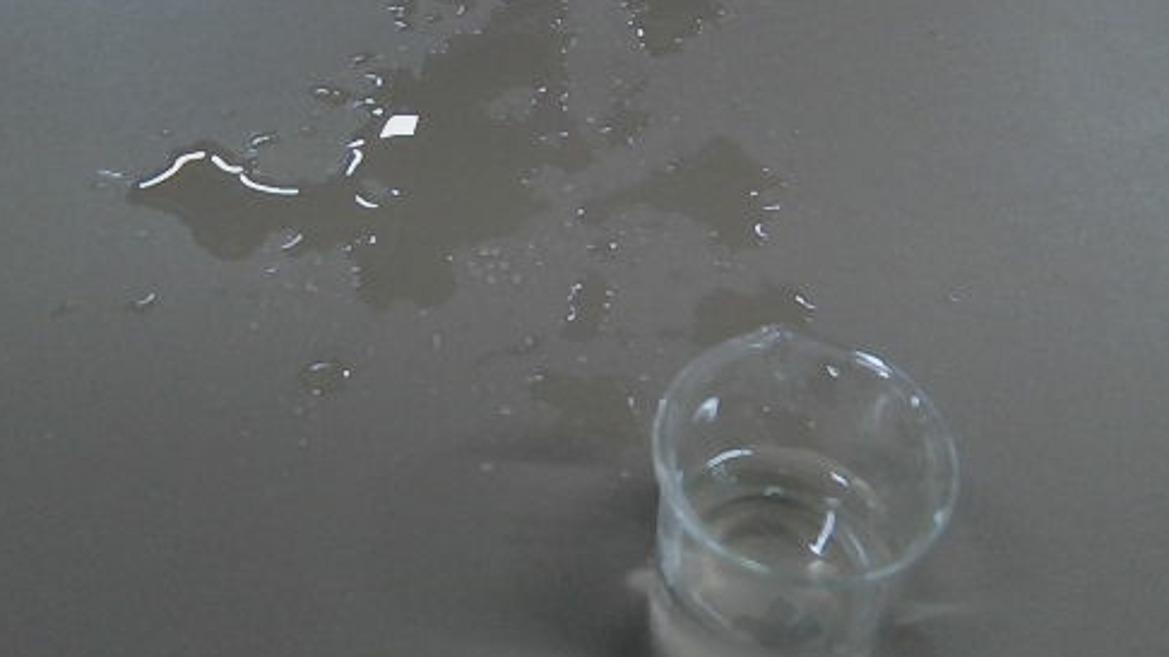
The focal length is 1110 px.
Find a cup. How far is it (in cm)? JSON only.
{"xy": [806, 465], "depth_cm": 25.3}
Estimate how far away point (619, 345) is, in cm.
27.5
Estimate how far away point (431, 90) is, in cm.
33.8
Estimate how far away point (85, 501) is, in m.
0.244
